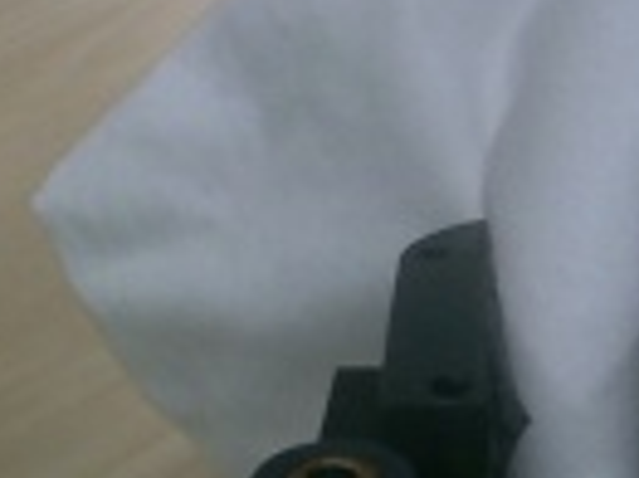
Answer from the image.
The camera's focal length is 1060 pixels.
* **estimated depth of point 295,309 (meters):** 0.152
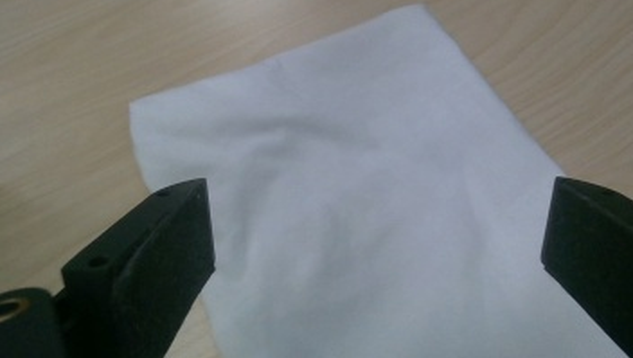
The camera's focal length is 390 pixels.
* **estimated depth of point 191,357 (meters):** 0.162
